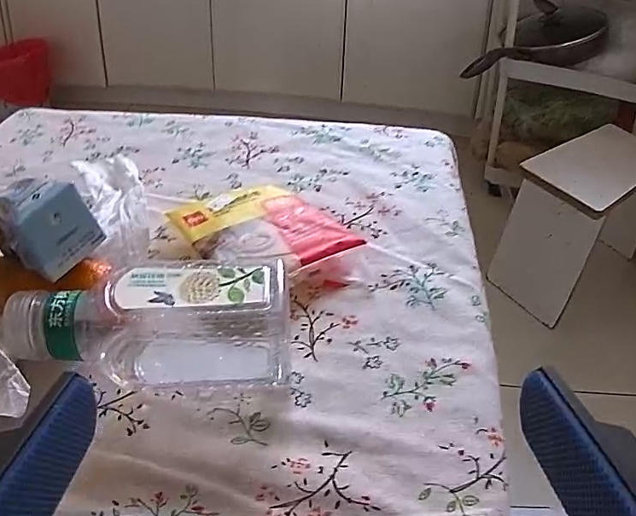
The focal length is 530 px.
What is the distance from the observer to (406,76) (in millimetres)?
1306

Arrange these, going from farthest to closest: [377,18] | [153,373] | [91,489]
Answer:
[377,18] → [153,373] → [91,489]

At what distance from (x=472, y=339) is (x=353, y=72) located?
3.800 ft

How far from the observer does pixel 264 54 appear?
1337mm

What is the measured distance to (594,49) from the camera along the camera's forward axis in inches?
37.04

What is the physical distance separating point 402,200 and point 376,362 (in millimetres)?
164

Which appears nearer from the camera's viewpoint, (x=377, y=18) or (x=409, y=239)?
(x=409, y=239)

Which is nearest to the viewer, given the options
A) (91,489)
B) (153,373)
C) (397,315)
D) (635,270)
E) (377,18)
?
(91,489)

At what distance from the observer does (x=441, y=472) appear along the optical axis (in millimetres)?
234

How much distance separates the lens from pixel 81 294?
0.260 metres

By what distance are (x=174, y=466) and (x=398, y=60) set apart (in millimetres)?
1243

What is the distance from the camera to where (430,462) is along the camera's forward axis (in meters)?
0.239

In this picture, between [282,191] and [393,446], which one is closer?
[393,446]

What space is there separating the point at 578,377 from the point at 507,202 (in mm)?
493

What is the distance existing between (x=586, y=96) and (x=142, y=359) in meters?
1.090

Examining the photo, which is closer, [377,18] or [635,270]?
[635,270]

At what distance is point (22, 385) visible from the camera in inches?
8.91

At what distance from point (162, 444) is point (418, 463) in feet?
0.416

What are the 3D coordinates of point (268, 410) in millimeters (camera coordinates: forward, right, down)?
(264, -25, 79)

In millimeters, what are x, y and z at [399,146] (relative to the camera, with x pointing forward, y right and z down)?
(482, 76, -105)

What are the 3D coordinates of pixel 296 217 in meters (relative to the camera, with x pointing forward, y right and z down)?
(0.369, -0.015, -0.028)

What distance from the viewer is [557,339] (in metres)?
0.854

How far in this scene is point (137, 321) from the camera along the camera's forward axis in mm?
249
